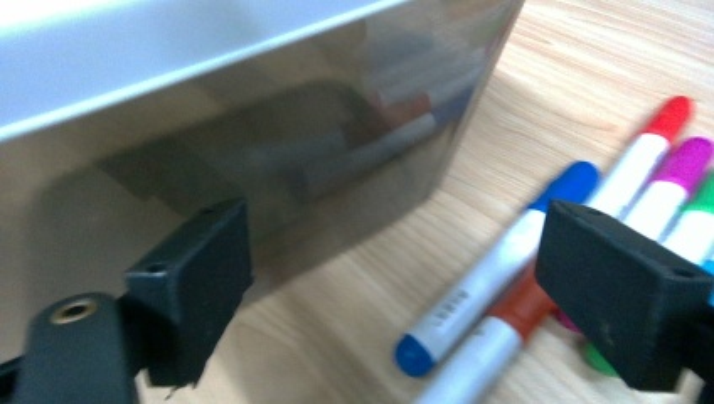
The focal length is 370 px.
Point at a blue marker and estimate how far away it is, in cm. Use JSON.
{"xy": [426, 342], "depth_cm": 13.0}
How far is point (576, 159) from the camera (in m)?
0.199
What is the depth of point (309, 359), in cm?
14.0
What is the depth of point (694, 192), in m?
0.171
